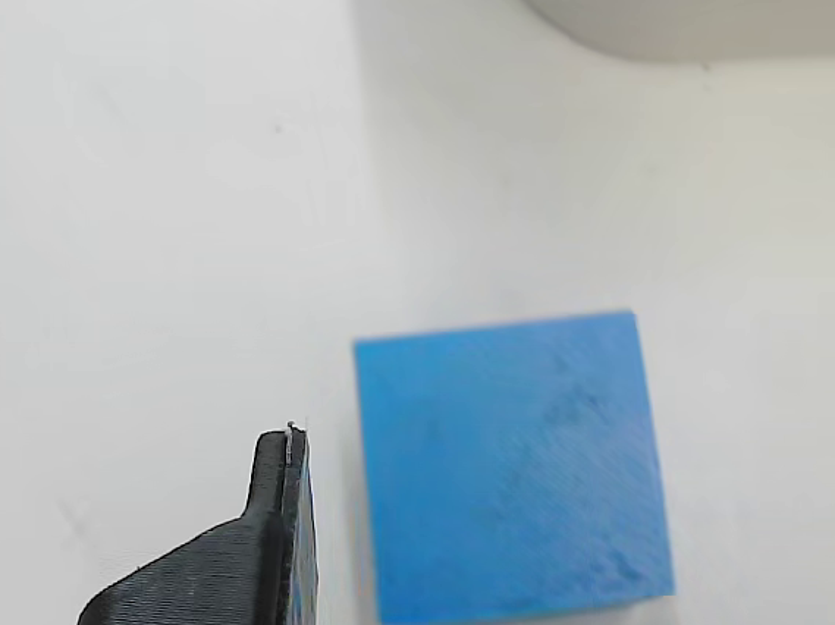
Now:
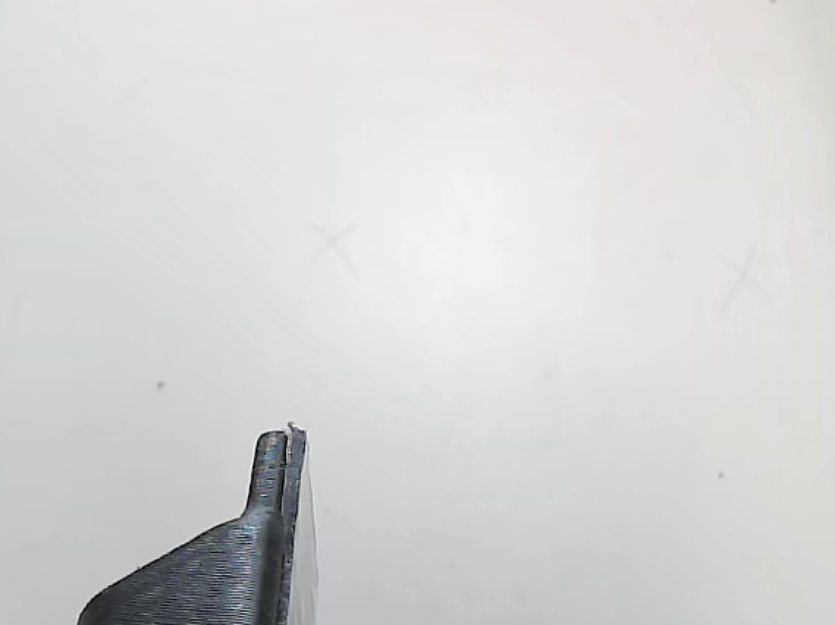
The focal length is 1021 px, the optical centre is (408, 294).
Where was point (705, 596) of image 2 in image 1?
out of view
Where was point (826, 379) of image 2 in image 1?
out of view
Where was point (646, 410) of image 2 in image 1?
out of view
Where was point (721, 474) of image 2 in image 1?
out of view
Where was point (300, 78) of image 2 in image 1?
out of view
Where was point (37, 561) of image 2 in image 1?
out of view
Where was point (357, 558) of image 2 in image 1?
out of view
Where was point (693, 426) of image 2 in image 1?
out of view
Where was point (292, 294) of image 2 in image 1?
out of view
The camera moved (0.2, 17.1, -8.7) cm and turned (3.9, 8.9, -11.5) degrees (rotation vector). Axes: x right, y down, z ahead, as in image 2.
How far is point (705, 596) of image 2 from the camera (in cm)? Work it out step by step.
Same point in image 1: out of view, so can't triangulate
Estimated depth ≈ 21.9 cm
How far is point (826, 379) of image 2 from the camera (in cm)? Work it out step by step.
Same point in image 1: out of view, so can't triangulate
Estimated depth ≈ 24.6 cm
